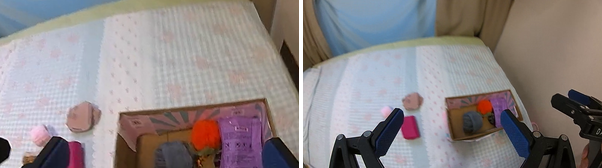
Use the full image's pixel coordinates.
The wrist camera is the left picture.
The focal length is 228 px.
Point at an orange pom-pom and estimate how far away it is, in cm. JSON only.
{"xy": [205, 134], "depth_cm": 43.7}
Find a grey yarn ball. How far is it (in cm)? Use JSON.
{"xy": [174, 162], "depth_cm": 40.8}
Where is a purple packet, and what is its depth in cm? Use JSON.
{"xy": [239, 148], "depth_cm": 41.7}
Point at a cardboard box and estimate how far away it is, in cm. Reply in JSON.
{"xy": [123, 166], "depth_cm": 41.5}
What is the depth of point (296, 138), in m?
0.436
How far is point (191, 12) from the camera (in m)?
0.743
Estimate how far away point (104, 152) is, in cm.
50.7
